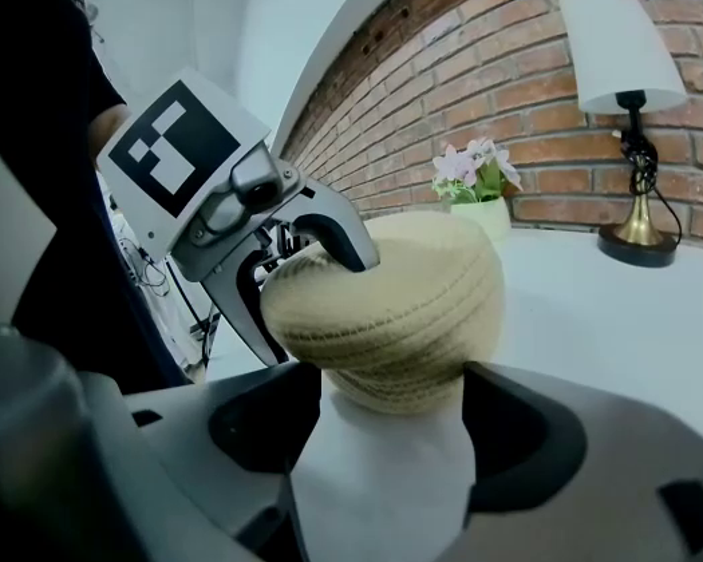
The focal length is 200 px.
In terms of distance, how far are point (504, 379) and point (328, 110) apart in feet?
3.597

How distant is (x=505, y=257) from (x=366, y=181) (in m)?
0.666

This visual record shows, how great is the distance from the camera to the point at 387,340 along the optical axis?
0.081 m

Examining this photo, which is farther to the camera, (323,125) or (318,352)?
(323,125)

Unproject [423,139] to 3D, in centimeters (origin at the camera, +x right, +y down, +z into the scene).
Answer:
(18.9, -39.1, 45.8)

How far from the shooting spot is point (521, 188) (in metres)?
0.278

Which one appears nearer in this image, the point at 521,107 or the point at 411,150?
the point at 521,107

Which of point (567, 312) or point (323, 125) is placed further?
point (323, 125)

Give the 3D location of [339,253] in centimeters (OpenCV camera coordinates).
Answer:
(-1.0, -2.3, 17.0)

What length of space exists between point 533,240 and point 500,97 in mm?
305

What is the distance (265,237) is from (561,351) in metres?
0.245

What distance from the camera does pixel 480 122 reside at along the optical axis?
0.311 metres

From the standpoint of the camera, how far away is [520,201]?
1.057 feet

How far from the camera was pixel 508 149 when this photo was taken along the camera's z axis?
29.1 cm

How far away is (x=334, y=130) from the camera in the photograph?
31.57 inches

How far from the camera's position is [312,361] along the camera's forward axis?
0.098m

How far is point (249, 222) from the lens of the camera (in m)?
0.127

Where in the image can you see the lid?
(394, 269)
